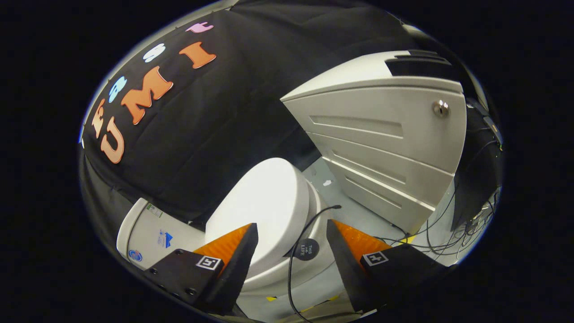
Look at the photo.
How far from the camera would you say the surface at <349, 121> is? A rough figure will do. The camera is 24 centimeters from the surface at <349, 121>.
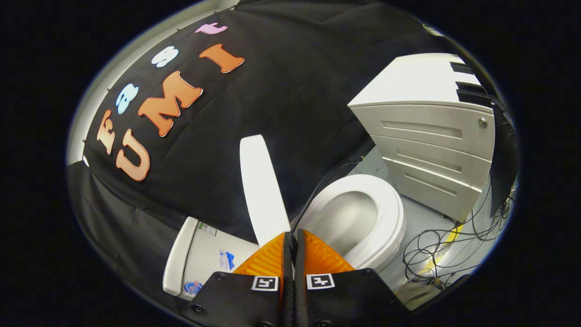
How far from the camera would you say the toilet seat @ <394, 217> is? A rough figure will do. The camera is 26 centimeters from the toilet seat @ <394, 217>.
